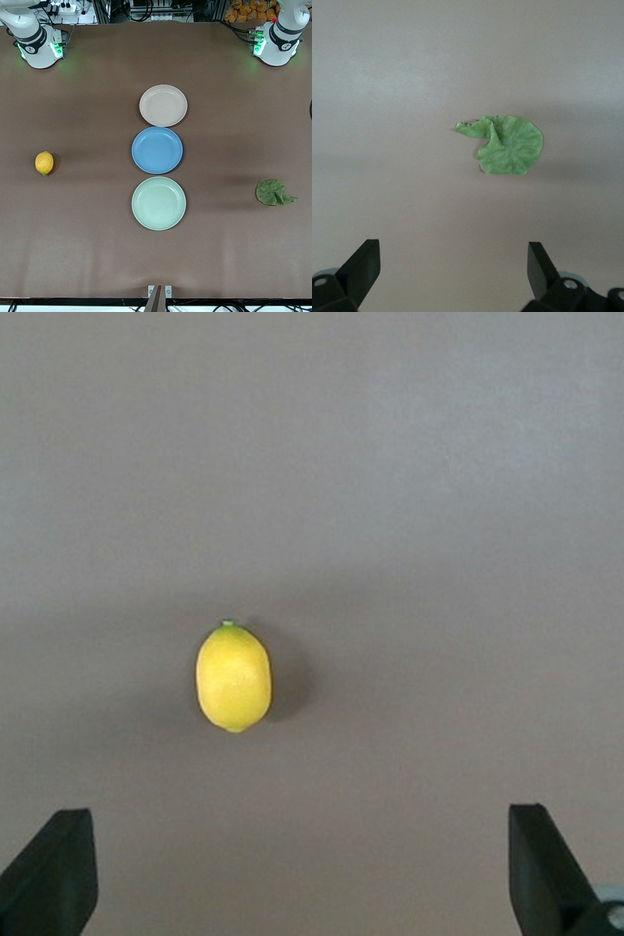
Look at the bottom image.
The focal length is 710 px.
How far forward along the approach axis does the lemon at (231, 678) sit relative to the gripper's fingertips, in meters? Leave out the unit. 0.396
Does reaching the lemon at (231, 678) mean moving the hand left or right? left
